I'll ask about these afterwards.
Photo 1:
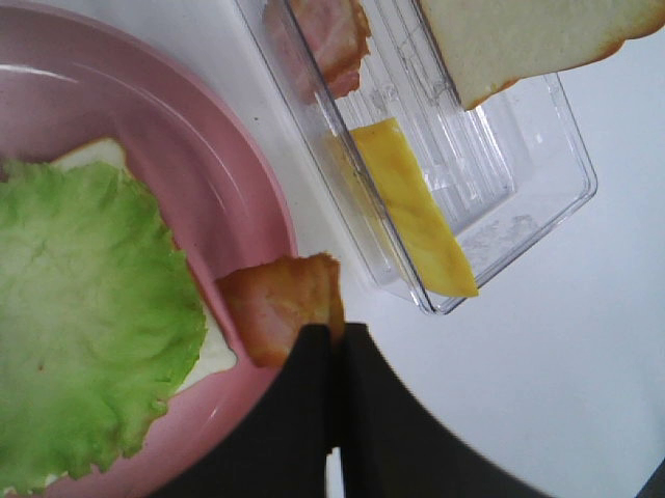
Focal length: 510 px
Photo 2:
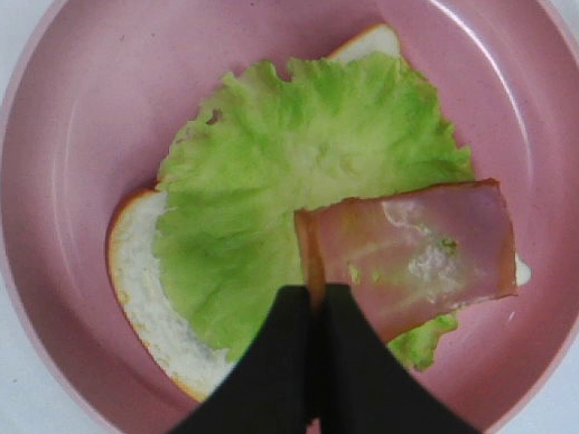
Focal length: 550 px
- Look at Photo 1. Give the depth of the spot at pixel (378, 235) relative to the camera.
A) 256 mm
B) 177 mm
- A)
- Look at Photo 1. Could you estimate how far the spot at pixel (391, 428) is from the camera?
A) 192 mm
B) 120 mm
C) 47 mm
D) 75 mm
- D)
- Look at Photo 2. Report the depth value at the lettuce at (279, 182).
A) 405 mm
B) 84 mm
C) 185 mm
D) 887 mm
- C)
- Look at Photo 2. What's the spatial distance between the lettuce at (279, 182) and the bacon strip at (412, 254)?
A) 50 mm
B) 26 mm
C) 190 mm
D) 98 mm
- A)
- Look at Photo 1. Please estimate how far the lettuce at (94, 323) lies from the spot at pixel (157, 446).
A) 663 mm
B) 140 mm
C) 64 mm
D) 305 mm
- C)
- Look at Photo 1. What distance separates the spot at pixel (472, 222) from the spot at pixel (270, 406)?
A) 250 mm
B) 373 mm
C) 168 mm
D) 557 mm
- A)
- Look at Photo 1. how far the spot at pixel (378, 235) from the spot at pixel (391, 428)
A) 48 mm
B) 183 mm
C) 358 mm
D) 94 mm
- B)
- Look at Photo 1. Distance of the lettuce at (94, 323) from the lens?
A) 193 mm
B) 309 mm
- A)
